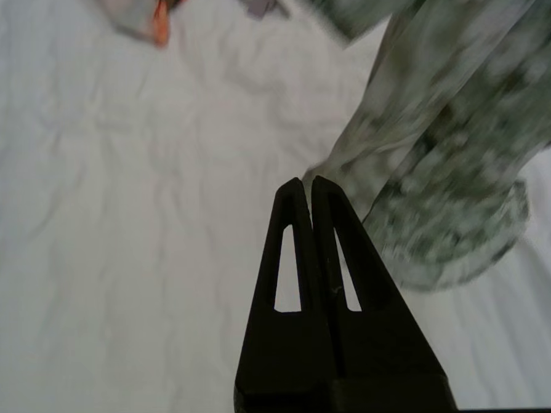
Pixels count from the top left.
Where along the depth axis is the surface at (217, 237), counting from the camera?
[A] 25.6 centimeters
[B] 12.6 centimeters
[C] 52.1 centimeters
C
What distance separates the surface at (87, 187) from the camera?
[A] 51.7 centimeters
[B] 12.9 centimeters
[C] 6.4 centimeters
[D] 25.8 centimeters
A
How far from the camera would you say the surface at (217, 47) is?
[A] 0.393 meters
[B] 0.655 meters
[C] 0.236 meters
B
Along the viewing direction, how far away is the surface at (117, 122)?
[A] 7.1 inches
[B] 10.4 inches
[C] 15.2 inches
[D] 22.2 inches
D
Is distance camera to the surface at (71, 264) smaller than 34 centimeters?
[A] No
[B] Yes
A
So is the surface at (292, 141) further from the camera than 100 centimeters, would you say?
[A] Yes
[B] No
B
